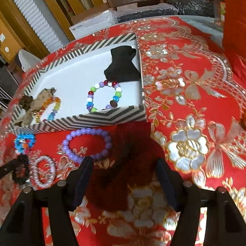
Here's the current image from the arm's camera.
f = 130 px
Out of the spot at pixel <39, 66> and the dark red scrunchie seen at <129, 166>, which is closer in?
The dark red scrunchie seen at <129, 166> is in front.

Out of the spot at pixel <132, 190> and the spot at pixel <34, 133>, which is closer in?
The spot at pixel <132, 190> is in front.

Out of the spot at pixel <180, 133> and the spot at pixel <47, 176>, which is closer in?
The spot at pixel <180, 133> is in front.

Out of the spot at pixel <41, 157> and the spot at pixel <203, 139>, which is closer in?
The spot at pixel <203, 139> is in front.

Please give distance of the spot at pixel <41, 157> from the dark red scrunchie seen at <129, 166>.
My estimate is 15.6 cm.

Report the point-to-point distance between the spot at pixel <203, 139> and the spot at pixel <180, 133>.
Around 3.0 cm.

